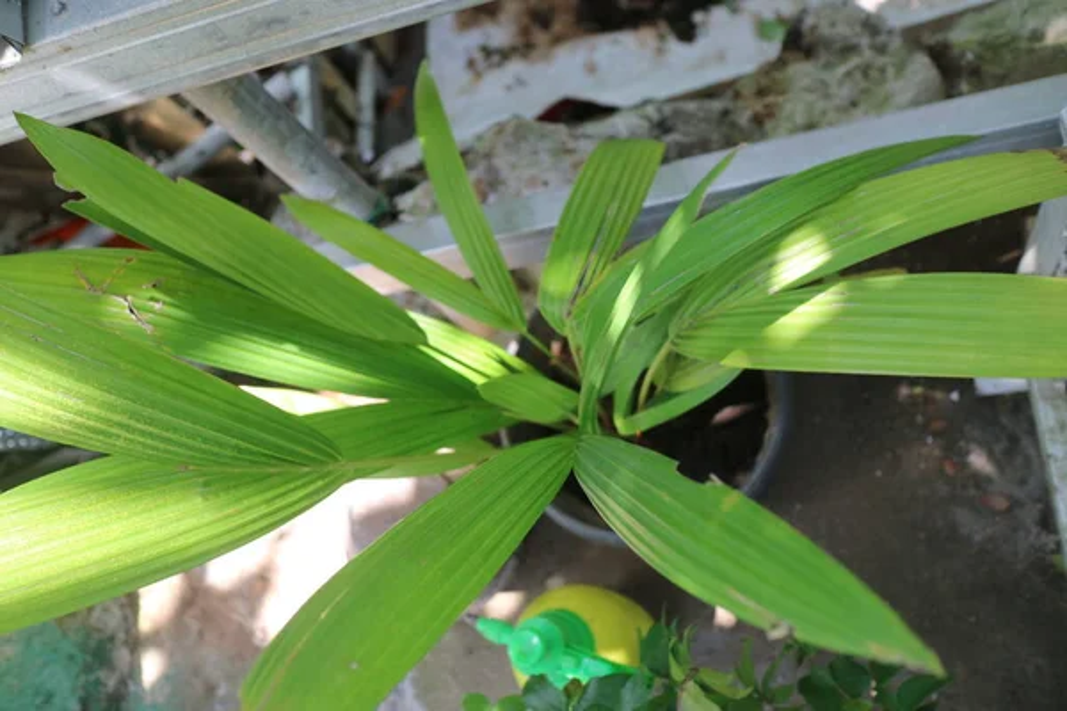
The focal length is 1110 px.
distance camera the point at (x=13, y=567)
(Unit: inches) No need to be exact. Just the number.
24
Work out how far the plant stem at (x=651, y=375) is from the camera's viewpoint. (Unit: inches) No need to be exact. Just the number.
33
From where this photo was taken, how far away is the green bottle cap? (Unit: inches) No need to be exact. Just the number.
35
